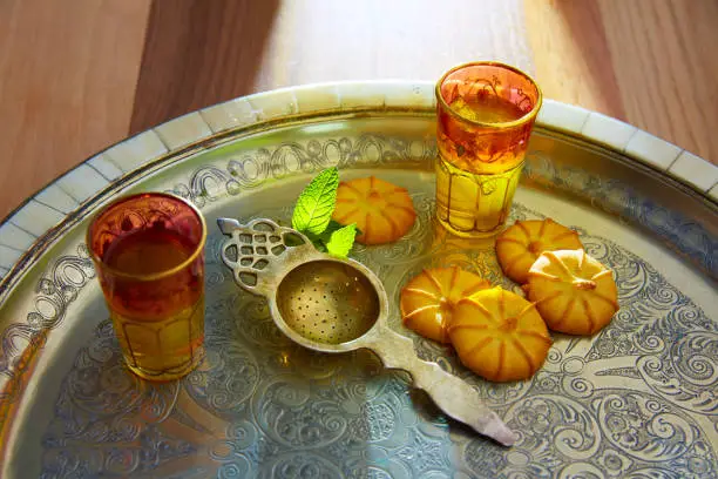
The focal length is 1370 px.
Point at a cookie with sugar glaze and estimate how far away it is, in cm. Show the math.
Position in the image: (499, 335)
Opposite edges: (455, 309), (543, 361)
Size in the image = sqrt((543 - 455)**2 + (361 - 309)**2) = 102 px
Physical size ~ 4.7 cm
Distance from the camera = focal length * physical size / size in the image = 1370 * 4.7 / 102 = 63.1 cm
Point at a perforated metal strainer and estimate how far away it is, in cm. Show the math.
Position in the image: (339, 310)
Opposite edges: (217, 221), (515, 439)
Size in the image = sqrt((515 - 217)**2 + (439 - 221)**2) = 369 px
Physical size ~ 17.5 cm
Distance from the camera = focal length * physical size / size in the image = 1370 * 17.5 / 369 = 65.0 cm
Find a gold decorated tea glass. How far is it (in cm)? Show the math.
Position in the image: (153, 280)
Opposite edges: (139, 195), (167, 378)
Size in the image = sqrt((167 - 139)**2 + (378 - 195)**2) = 185 px
Physical size ~ 8.3 cm
Distance from the camera = focal length * physical size / size in the image = 1370 * 8.3 / 185 = 61.5 cm
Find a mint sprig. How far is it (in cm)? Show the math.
Position in the image: (322, 216)
Opposite edges: (313, 179), (334, 255)
Size in the image = sqrt((334 - 313)**2 + (255 - 179)**2) = 79 px
Physical size ~ 3.8 cm
Distance from the camera = focal length * physical size / size in the image = 1370 * 3.8 / 79 = 65.9 cm
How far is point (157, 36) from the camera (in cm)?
85.5
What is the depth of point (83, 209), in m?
0.68
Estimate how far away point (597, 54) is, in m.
0.86
